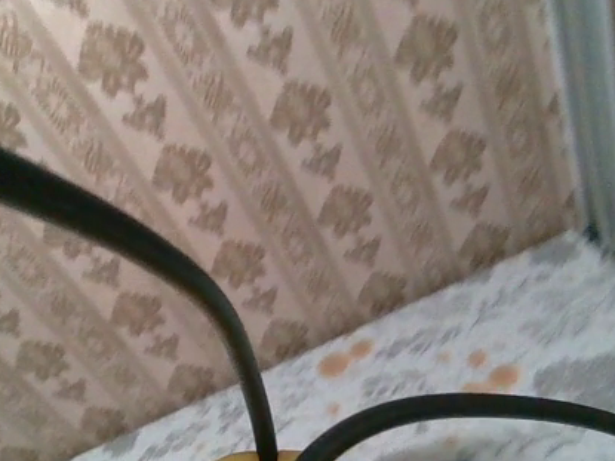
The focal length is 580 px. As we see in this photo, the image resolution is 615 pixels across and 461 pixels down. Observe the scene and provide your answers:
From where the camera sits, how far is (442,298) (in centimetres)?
73.8

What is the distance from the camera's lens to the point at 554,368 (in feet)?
1.978

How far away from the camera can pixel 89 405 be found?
74.8 centimetres

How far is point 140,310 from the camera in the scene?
692mm

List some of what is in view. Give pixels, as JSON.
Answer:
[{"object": "black cable", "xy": [227, 323]}]

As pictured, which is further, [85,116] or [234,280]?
[234,280]

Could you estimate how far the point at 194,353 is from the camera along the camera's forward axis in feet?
2.433

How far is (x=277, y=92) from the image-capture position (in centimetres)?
59.8

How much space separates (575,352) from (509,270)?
146 mm

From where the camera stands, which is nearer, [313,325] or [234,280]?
[234,280]

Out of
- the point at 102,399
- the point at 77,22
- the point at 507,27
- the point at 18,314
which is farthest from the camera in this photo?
the point at 102,399

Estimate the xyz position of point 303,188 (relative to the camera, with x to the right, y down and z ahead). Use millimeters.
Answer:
(-6, -46, 659)

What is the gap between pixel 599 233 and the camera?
0.740m

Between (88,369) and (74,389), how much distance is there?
1.55 inches

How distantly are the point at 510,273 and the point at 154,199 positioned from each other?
43.5cm

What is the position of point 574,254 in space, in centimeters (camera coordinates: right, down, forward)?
(31.7, 2.9, 71.4)

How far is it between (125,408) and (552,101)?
65.4cm

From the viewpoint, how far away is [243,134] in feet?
2.006
